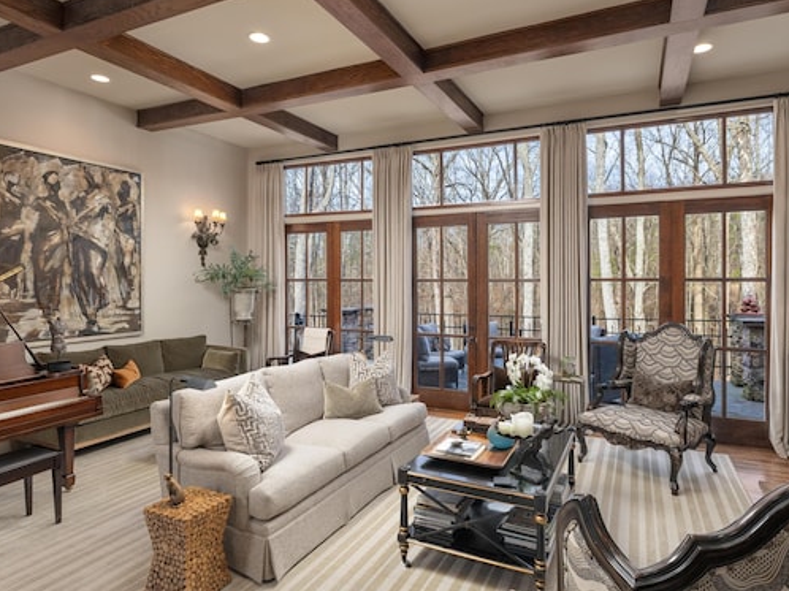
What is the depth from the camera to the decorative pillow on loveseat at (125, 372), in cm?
476.0
